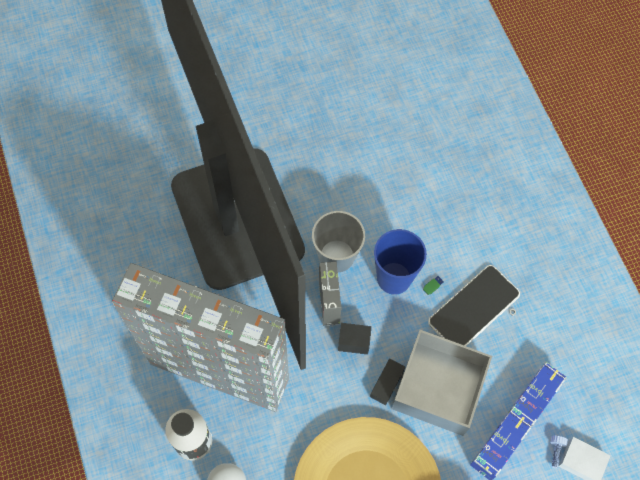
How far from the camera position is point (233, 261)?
1.48m

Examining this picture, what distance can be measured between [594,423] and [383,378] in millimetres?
326

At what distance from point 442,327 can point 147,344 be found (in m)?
0.46

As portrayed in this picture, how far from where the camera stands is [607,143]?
233.2 centimetres

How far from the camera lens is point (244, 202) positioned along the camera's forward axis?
1.25m

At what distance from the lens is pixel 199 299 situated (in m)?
1.15

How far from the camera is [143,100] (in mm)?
1604

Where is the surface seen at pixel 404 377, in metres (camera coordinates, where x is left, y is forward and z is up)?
(-0.124, 1.359, -0.202)

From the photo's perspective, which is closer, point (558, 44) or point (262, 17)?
point (262, 17)

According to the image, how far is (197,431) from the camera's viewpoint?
1280mm

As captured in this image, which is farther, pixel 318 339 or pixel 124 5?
pixel 124 5

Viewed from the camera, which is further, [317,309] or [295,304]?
[317,309]

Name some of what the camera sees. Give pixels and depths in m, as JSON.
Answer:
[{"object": "monitor", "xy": [237, 183], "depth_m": 1.254}, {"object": "cup", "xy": [398, 260], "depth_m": 1.480}]

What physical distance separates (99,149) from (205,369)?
47.6cm

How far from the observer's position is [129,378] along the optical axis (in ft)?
4.65

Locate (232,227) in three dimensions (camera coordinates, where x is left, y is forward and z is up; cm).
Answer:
(14.0, 147.7, 2.0)

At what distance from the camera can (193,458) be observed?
1.35 metres

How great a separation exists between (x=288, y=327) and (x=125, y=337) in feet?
1.05
